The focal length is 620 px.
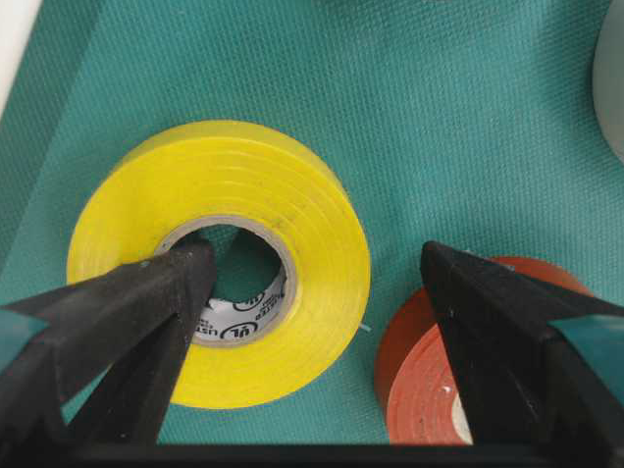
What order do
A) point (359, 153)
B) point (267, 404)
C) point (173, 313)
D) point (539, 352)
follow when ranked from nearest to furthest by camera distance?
point (539, 352)
point (173, 313)
point (359, 153)
point (267, 404)

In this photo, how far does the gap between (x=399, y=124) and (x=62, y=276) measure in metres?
0.100

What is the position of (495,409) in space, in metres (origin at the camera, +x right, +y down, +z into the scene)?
(0.037, 0.036, 0.127)

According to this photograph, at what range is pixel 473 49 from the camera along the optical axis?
16.0 centimetres

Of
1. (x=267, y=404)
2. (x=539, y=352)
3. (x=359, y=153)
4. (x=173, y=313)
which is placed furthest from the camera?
(x=267, y=404)

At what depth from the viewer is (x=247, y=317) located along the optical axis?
17.0 cm

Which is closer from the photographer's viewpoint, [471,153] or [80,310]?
[80,310]

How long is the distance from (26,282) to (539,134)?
0.478 ft

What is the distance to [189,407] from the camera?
191 millimetres

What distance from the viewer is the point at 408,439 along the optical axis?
0.181 m

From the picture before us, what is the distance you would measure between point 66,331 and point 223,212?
0.059 m

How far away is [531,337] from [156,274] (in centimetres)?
7.5

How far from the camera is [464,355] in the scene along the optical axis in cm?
13.8

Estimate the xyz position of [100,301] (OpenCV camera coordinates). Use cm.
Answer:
(-3.8, 1.2, 11.0)

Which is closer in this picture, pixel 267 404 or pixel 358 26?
pixel 358 26

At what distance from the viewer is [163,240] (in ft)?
0.491

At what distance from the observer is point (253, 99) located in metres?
0.158

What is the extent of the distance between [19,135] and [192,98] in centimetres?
4.4

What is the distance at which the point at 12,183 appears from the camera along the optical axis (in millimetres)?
159

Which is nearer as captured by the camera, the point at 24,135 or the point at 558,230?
the point at 24,135

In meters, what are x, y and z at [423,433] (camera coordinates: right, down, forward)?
(0.032, 0.057, 0.180)

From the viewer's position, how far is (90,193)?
0.162 metres

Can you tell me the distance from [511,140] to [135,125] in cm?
9.9
